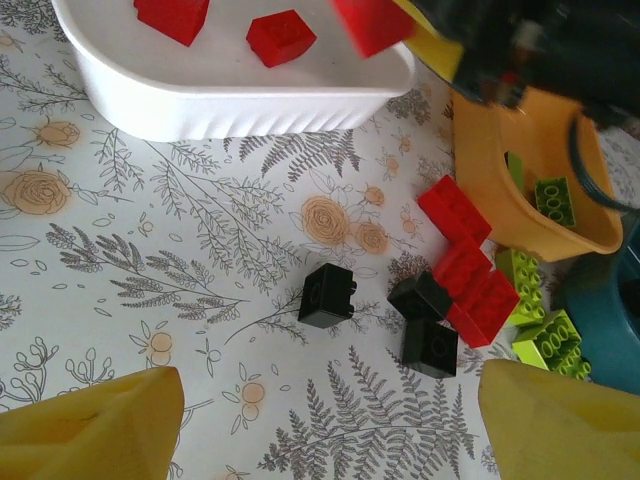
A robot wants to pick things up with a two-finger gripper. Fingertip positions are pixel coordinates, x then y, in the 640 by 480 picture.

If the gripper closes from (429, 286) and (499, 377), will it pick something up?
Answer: No

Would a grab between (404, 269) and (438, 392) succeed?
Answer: Yes

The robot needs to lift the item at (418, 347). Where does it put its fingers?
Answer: [[404, 269], [437, 391]]

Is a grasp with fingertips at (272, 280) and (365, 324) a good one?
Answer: Yes

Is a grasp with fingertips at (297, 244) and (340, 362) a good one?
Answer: Yes

